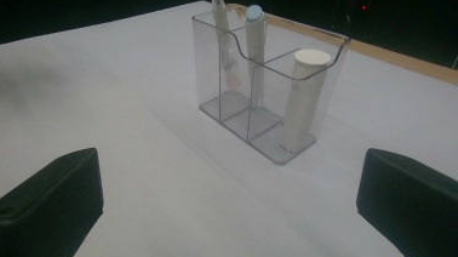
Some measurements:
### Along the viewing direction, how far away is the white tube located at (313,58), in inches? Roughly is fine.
8 in.

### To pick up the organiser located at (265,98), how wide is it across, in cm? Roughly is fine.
13 cm.

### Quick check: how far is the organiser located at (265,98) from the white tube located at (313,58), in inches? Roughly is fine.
2 in.

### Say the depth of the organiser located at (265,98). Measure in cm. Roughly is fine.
21 cm.

